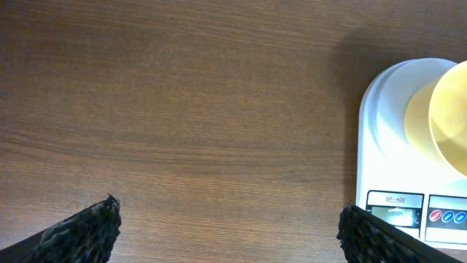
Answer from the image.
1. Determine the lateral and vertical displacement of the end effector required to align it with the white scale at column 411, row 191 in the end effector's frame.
Right 20.6 centimeters, down 10.9 centimeters.
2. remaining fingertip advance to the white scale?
14.3 centimeters.
